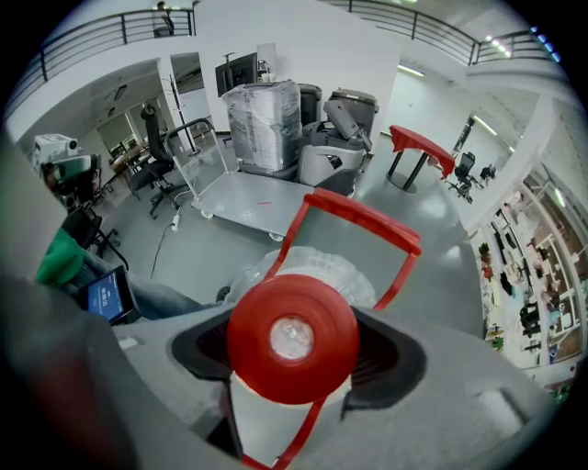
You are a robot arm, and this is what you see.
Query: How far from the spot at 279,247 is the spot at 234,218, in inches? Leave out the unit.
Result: 17
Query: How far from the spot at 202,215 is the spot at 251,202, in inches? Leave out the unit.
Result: 25
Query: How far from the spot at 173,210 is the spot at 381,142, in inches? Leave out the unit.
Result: 186
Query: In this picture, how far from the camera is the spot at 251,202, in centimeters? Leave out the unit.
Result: 116
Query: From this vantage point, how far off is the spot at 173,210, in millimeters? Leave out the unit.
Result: 1391
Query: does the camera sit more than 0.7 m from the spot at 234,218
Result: Yes
